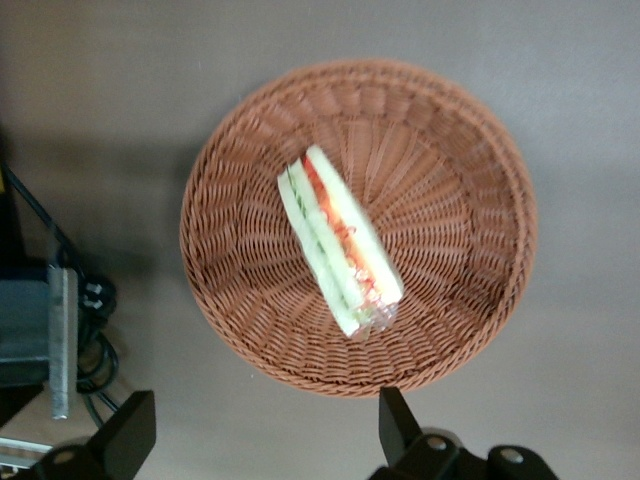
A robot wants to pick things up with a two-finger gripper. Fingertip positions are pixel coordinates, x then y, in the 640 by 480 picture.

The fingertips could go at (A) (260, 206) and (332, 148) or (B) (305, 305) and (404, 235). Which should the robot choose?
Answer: B

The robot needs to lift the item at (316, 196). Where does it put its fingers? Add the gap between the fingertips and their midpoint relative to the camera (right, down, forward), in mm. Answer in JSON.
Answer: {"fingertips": [[310, 303], [396, 237]], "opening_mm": 79, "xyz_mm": [21, 19, 278]}

